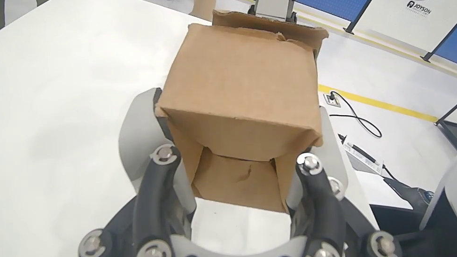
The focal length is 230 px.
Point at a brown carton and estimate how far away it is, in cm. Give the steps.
Position in the image: (237, 102)
Opposite edges: (161, 94), (320, 124)
Apparent size = sqrt((320 - 161)^2 + (124 - 94)^2) = 162 px
Physical size ≈ 7.5 cm
Distance = focal length * physical size / apparent size = 230 * 7.5 / 162 = 10.6 cm
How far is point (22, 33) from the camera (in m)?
0.34
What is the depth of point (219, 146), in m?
0.13
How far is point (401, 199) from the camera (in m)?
0.68
